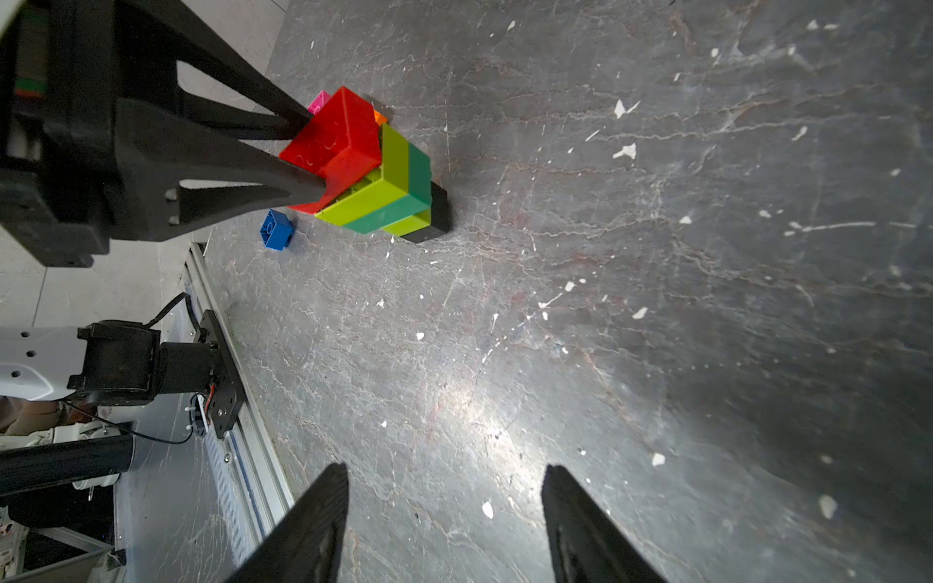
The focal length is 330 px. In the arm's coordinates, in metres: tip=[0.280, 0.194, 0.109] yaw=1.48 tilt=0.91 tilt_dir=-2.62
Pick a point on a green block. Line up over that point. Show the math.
Green block: at (389, 193)
Going straight down, the gripper lands at: (564, 433)
Gap right in the picture ≈ -0.064 m
Gap up in the picture ≈ 0.119 m
Picture right, in the arm's axes = (cos(yaw), sin(yaw)) = (cos(1.48), sin(1.48)) = (0.091, 0.996)
Picture up, in the arm's axes = (-sin(yaw), cos(yaw)) = (-0.996, 0.091)
Move = gap right * picture right + gap up * picture up = -0.064 * (0.091, 0.996) + 0.119 * (-0.996, 0.091) = (-0.124, -0.053) m
Goal = tip + move = (0.280, 0.194) + (-0.124, -0.053) = (0.156, 0.141) m
Length of the move = sqrt((-0.124)^2 + (-0.053)^2) = 0.135 m
Lined up already (within 0.02 m)? 0.135 >= 0.02, so no
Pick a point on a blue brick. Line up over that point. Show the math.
Blue brick: at (275, 229)
Going straight down, the gripper lands at: (564, 433)
Gap right in the picture ≈ -0.309 m
Gap up in the picture ≈ 0.179 m
Picture right, in the arm's axes = (cos(yaw), sin(yaw)) = (cos(1.48), sin(1.48)) = (0.091, 0.996)
Picture up, in the arm's axes = (-sin(yaw), cos(yaw)) = (-0.996, 0.091)
Move = gap right * picture right + gap up * picture up = -0.309 * (0.091, 0.996) + 0.179 * (-0.996, 0.091) = (-0.206, -0.291) m
Goal = tip + move = (0.280, 0.194) + (-0.206, -0.291) = (0.074, -0.097) m
Length of the move = sqrt((-0.206)^2 + (-0.291)^2) = 0.357 m
Lined up already (within 0.02 m)? 0.357 >= 0.02, so no
